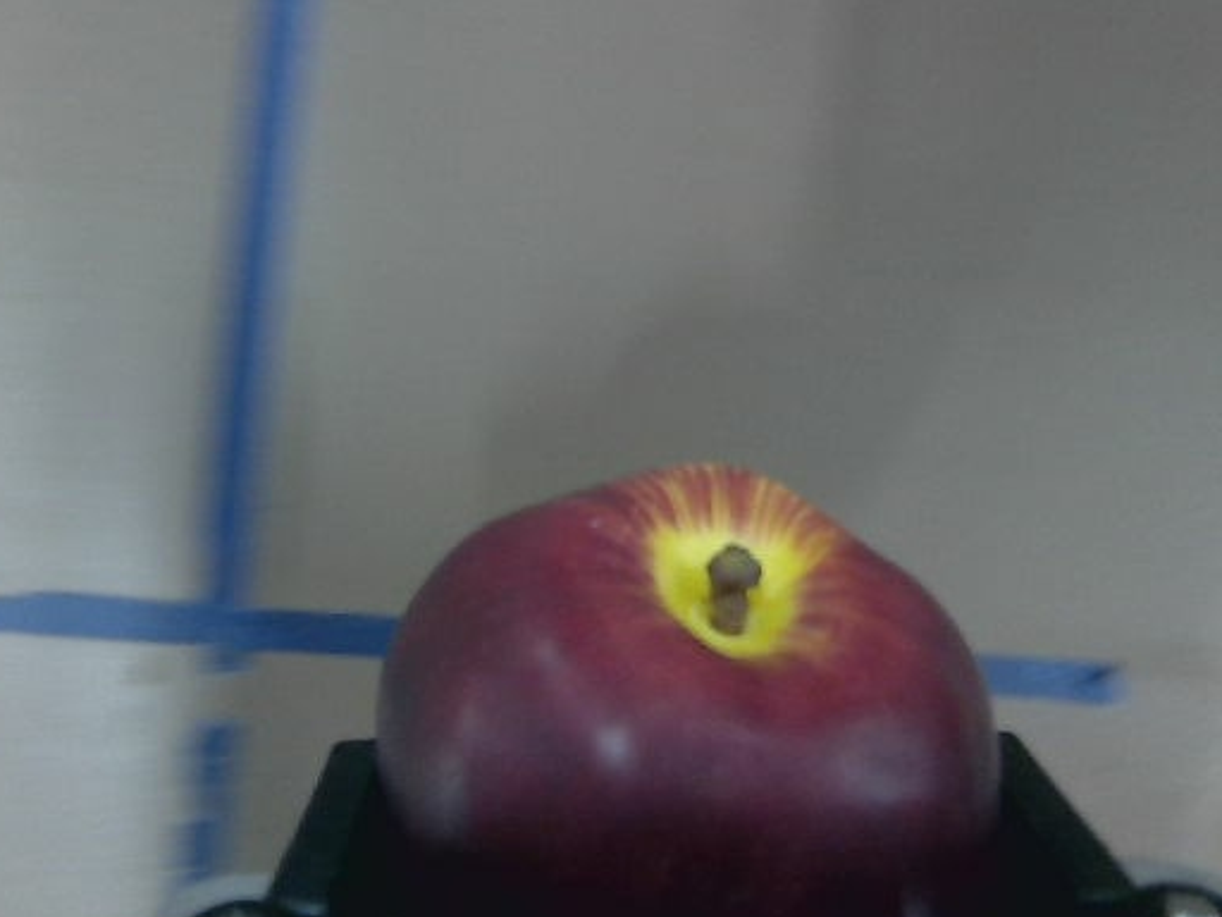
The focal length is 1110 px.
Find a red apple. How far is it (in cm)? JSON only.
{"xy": [676, 715], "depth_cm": 12.9}
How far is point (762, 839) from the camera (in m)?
0.123
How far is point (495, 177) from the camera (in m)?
0.231
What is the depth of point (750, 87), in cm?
23.1
